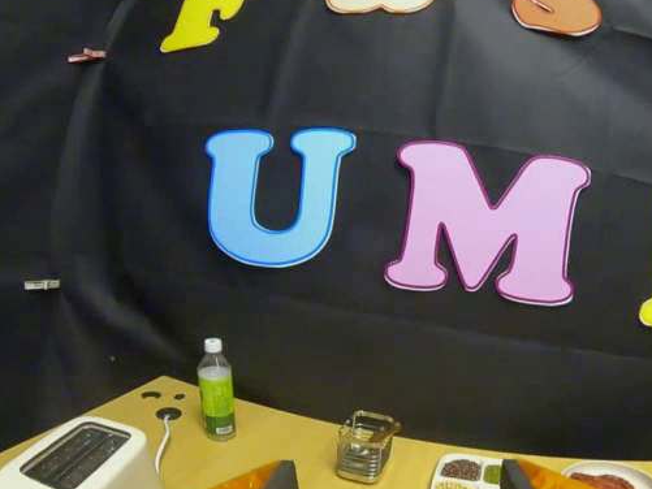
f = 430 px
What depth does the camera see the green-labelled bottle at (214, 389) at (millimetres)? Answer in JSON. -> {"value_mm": 682}
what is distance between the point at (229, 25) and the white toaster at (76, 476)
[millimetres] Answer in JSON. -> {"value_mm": 1017}
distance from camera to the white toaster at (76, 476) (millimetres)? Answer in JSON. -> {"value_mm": 321}
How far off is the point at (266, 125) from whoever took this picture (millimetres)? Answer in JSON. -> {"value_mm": 838}
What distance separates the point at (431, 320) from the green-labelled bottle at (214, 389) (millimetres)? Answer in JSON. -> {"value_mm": 414}
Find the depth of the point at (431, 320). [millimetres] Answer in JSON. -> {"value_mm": 740}
